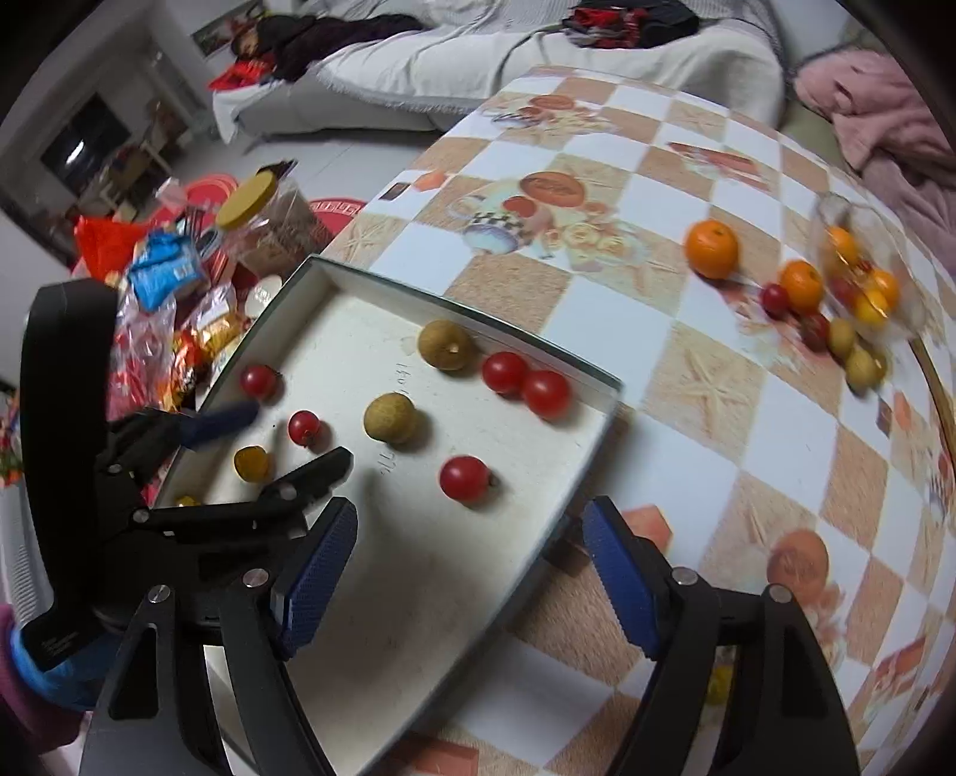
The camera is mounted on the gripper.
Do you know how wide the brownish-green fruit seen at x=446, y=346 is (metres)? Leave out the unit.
0.028

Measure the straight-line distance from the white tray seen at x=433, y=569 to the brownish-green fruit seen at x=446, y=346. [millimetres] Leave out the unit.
109

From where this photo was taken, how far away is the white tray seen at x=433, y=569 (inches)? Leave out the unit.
6.4

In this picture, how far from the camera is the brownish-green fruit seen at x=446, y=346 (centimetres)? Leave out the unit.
17.9

